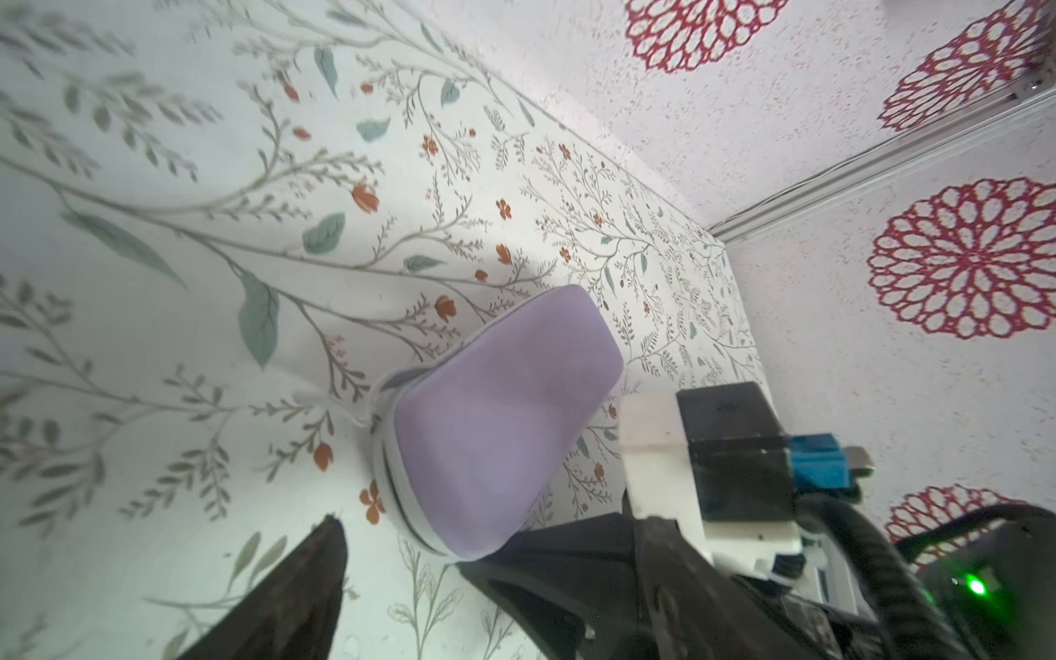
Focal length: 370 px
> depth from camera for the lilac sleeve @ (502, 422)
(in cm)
About 16.2 cm.
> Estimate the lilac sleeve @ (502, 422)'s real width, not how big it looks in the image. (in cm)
About 7.1 cm.
